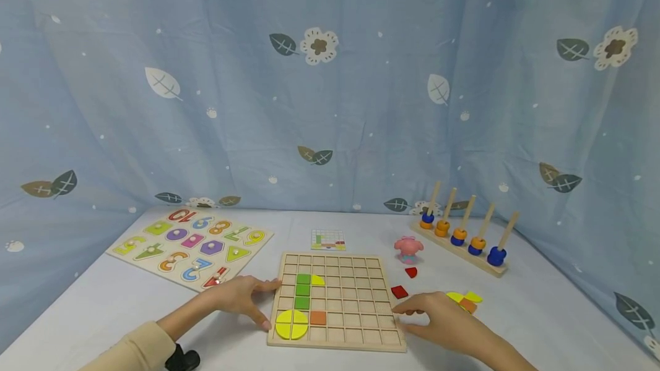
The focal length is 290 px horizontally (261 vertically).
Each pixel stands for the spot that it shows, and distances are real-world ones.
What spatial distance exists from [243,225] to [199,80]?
39.5 centimetres

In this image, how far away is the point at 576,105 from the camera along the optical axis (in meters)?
0.592

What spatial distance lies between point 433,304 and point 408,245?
0.730ft

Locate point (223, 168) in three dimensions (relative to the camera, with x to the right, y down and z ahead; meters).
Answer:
(-0.271, -0.049, 0.709)

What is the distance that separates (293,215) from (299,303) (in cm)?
30.4

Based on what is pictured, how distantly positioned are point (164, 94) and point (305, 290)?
1.793ft

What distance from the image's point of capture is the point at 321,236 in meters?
0.714

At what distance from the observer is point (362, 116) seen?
67.9 centimetres

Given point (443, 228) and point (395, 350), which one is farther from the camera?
point (443, 228)

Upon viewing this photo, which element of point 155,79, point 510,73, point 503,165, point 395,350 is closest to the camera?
point 395,350

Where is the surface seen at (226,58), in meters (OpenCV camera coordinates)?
(-0.222, -0.305, 0.589)

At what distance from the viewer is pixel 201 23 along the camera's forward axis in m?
0.554

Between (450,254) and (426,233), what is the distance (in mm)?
83

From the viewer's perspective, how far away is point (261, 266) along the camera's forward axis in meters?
0.601

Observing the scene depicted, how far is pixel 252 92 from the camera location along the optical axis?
24.76 inches

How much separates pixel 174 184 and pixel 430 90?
2.224 ft

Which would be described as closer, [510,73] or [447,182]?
[510,73]

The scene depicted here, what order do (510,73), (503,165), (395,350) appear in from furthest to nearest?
(503,165), (510,73), (395,350)

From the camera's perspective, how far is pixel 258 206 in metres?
0.806

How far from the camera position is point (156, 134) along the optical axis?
0.625 meters

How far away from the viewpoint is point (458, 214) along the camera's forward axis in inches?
32.72

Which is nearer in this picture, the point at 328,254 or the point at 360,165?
the point at 328,254

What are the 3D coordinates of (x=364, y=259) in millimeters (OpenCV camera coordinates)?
(74, 179, 647)
